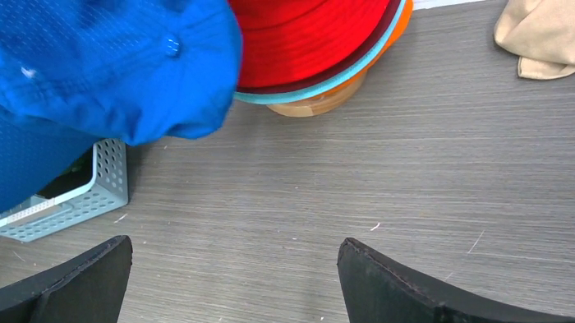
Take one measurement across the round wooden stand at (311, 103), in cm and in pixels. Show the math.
Physical span: about 10.4 cm
Endpoints: (281, 114), (360, 86)
Span in the image = sqrt((360 - 281)^2 + (114 - 86)^2) = 84 px
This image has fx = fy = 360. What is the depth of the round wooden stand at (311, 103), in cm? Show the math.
Depth = focal length * physical span / span in the image = 360 * 10.4 / 84 = 44.6 cm
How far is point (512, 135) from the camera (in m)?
0.36
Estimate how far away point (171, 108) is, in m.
0.21
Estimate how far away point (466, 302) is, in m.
0.08
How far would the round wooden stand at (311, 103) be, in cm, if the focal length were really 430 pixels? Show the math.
Depth = focal length * physical span / span in the image = 430 * 10.4 / 84 = 53.2 cm
